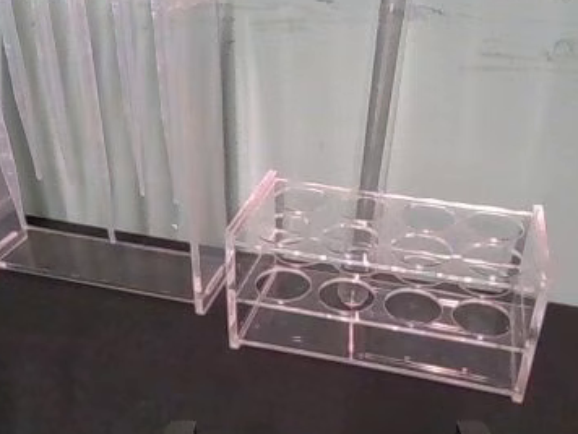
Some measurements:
**Please identify which of the spot at 317,73 and the spot at 528,397 is nearest the camera.**
the spot at 528,397

**Please identify which of the spot at 413,368 and the spot at 314,179 is nearest the camera.**
the spot at 413,368

**Please identify which of the spot at 310,433 and the spot at 181,73 is nearest the camera.**
the spot at 310,433

**For this image, determine the depth of the spot at 382,62. A rough figure will do.**
35 cm

**Can you measure the spot at 317,73 to the spot at 413,368? A rough figure will do.**
17 cm

